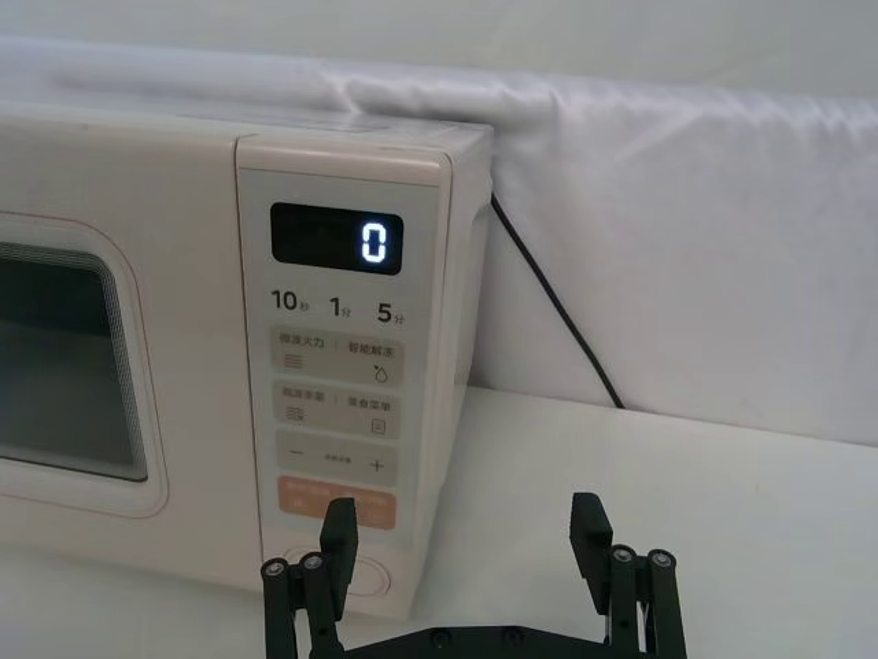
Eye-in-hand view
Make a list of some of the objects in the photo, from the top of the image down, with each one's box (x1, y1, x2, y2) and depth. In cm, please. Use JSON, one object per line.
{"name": "white cloth", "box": [0, 40, 878, 445], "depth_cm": 46.4}
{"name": "white microwave oven", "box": [0, 99, 491, 616], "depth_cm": 23.6}

